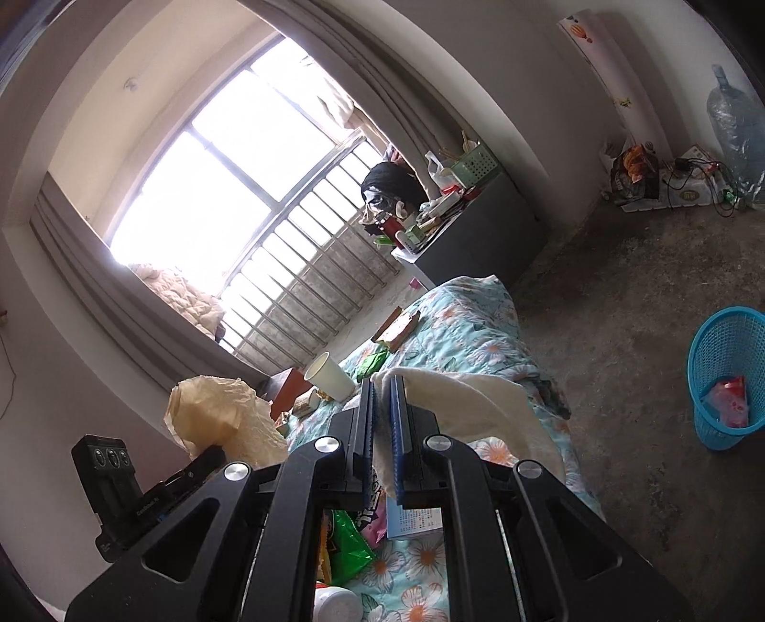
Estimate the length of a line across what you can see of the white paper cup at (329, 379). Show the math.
True size ~ 5.8 cm
Edge pixels: (319, 389), (341, 369)
Size in the image = sqrt((341 - 319)**2 + (389 - 369)**2) = 30 px
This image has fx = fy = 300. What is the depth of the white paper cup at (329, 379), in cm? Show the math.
Depth = focal length * true size / size in the image = 300 * 5.8 / 30 = 58.0 cm
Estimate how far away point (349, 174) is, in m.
2.171
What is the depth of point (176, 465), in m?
1.106
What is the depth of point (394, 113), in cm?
113.5
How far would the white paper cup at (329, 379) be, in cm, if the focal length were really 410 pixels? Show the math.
Depth = focal length * true size / size in the image = 410 * 5.8 / 30 = 79.3 cm
